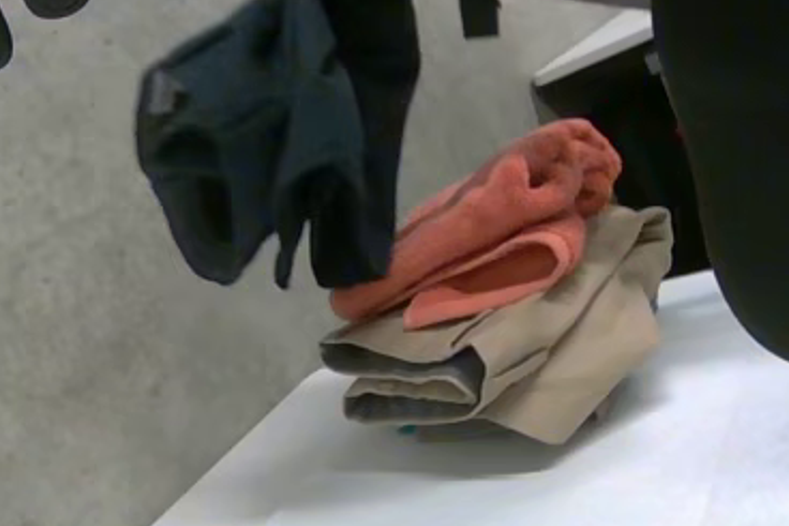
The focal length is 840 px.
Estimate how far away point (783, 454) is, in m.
0.476
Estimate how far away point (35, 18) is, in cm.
89.0
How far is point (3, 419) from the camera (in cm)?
75.4
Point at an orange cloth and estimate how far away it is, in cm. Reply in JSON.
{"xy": [498, 235], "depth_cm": 59.7}
